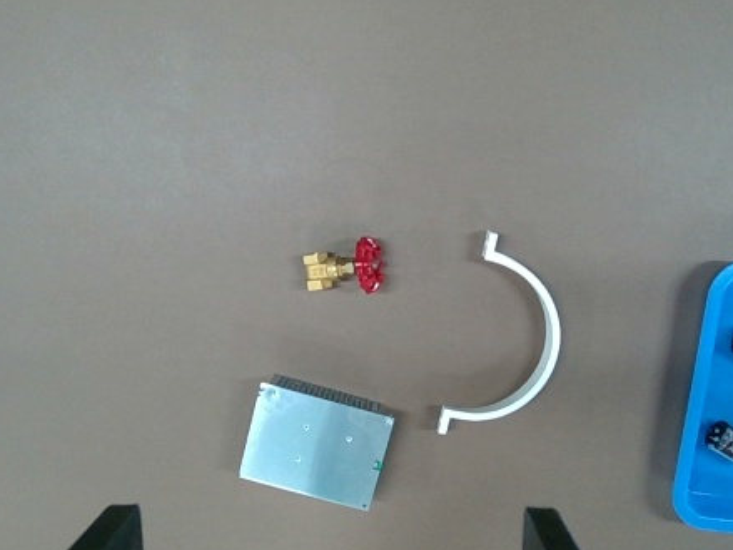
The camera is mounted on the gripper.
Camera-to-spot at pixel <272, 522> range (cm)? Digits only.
65.8
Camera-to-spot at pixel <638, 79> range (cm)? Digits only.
59.4
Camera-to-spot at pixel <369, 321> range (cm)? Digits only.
63.0
